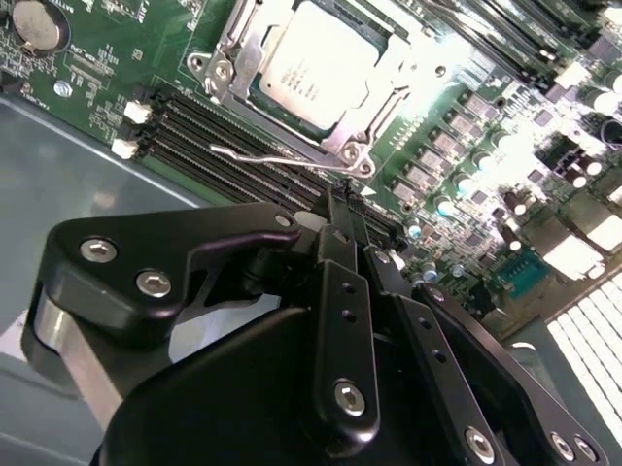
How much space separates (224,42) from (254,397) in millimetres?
150

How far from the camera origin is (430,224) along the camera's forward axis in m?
0.210

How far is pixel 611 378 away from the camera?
0.514ft

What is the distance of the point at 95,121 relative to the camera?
0.634ft

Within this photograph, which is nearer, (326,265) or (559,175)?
(326,265)

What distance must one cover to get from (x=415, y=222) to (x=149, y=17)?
160 millimetres

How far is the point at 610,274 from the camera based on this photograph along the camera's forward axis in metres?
0.177

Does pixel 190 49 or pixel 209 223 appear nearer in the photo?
pixel 209 223

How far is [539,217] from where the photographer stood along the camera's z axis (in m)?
0.198

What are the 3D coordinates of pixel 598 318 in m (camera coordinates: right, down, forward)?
(0.131, 0.040, 0.173)

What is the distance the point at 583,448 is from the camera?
0.260 ft

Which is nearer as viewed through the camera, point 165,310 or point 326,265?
point 165,310

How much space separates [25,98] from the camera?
0.622ft

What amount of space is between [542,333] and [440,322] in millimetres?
121

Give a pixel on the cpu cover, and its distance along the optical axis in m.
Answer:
[227, 44], 0.164 m

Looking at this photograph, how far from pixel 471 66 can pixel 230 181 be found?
127 mm

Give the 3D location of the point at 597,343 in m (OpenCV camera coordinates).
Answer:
(0.127, 0.050, 0.168)

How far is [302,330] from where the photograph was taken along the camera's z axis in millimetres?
84
